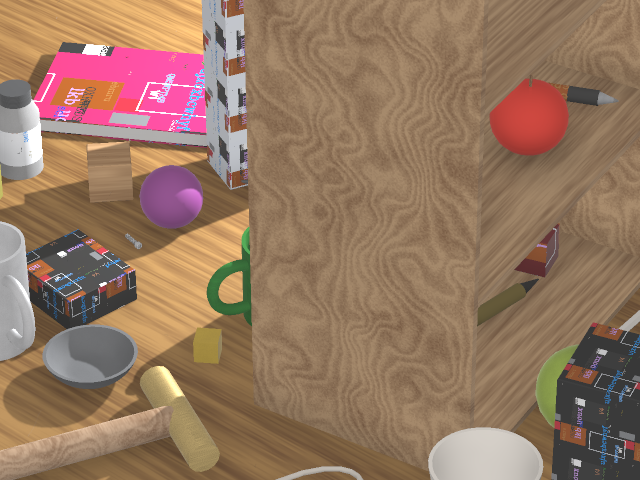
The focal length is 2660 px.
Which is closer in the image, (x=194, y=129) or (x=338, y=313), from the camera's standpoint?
(x=338, y=313)

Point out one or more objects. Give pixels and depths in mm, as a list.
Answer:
- box (78,280): 2267 mm
- bowl (90,356): 2227 mm

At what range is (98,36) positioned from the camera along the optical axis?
266.2cm

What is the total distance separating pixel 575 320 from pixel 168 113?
0.480 meters

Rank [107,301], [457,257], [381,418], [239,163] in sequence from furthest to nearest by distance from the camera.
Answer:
[239,163]
[107,301]
[381,418]
[457,257]

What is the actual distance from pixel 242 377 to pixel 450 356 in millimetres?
243

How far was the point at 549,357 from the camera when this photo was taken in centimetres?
221.8

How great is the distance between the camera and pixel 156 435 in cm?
212.8

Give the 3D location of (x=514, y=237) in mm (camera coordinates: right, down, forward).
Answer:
(151, -2, 2066)

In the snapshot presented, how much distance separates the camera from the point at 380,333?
2060 millimetres

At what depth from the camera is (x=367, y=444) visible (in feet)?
6.992

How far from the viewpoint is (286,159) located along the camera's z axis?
2019mm

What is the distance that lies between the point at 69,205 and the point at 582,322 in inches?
19.23

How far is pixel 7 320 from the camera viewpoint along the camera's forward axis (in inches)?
86.98

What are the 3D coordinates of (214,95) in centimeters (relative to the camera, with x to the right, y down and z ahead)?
(-9.6, -13.1, 240.9)

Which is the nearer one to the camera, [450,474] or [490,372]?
[450,474]

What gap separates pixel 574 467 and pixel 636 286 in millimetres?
395

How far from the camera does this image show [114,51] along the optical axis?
2.609 meters
